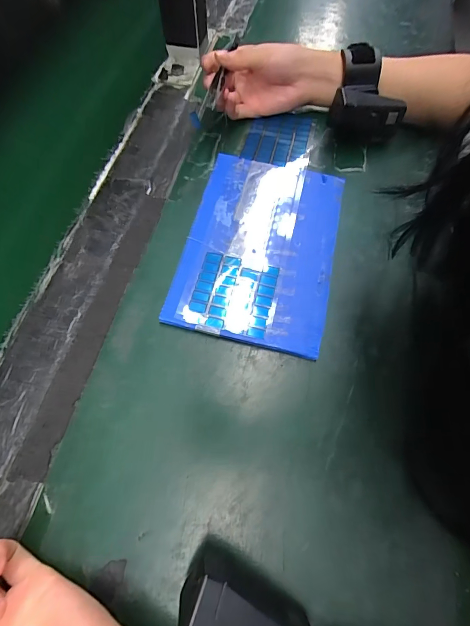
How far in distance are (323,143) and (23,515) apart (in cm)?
40.3

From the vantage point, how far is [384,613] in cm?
18.9

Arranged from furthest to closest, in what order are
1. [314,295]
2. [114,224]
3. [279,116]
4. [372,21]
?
[372,21], [279,116], [114,224], [314,295]

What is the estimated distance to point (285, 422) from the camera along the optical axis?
23.0cm

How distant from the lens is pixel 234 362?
0.25 meters

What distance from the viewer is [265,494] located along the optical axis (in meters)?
0.21

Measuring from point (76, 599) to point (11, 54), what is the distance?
157.0 centimetres

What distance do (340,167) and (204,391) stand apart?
0.854ft

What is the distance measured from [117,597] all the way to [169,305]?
0.18 m

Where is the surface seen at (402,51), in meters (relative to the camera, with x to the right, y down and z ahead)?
(0.217, -0.339, 0.422)

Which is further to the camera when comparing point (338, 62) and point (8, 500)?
point (338, 62)

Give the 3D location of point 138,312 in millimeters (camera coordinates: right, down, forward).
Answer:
(-77, 0, 261)

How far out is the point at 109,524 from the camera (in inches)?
7.87

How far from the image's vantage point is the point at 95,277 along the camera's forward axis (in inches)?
10.71

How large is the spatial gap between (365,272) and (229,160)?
0.565ft

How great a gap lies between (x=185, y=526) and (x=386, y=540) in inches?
4.90

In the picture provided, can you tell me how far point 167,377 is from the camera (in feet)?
0.78

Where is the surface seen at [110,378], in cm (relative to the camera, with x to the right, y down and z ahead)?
(-9.0, 4.8, 23.7)

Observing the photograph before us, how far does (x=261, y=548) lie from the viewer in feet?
0.65

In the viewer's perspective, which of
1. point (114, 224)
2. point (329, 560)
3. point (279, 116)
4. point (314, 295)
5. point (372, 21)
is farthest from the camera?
point (372, 21)

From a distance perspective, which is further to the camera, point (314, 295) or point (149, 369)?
point (314, 295)

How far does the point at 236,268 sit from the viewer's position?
270mm
